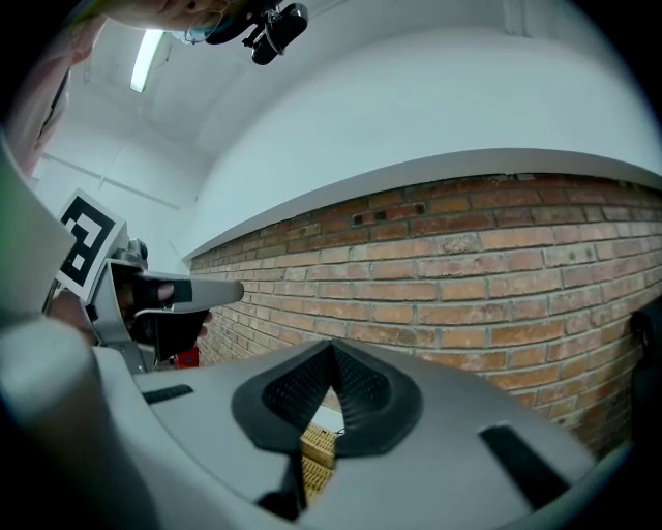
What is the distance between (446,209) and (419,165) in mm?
146

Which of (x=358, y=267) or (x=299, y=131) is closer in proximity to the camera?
(x=358, y=267)

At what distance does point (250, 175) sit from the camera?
0.724 meters

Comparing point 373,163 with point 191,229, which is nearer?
point 373,163

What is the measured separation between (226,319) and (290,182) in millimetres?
871

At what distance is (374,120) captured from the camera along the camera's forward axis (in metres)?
0.366

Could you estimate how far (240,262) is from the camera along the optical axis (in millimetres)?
853

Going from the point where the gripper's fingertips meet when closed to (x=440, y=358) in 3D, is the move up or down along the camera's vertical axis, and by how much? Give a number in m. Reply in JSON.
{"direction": "down", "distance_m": 0.177}

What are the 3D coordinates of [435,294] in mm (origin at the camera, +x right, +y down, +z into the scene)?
(255, 79, 337)

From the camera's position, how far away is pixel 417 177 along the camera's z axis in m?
0.347

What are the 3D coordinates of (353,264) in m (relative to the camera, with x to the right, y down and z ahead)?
(0.066, 0.007, 0.474)

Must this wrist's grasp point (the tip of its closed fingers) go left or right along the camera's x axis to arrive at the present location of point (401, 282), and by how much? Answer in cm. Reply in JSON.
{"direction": "right", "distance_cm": 19.1}

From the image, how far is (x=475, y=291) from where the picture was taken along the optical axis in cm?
28.8

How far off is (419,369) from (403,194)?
0.484m

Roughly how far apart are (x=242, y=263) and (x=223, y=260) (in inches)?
12.48

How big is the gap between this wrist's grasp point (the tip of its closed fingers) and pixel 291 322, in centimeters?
49.9

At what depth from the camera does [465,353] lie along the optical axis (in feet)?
0.868

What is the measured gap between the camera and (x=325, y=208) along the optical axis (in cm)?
58.4

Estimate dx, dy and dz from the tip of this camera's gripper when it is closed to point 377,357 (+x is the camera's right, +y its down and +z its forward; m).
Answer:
(0.034, 0.004, -0.024)

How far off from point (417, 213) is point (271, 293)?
0.621 metres

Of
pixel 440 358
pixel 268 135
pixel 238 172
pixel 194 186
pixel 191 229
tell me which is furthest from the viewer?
pixel 194 186

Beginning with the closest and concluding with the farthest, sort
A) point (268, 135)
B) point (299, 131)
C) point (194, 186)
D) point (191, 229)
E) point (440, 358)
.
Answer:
point (440, 358), point (299, 131), point (268, 135), point (191, 229), point (194, 186)

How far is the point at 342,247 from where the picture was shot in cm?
50.6

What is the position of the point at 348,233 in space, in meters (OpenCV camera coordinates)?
(0.054, -0.094, 0.507)

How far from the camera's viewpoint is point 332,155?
42.0cm

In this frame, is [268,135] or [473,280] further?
[268,135]

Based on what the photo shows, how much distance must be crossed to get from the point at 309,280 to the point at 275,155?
0.590 m
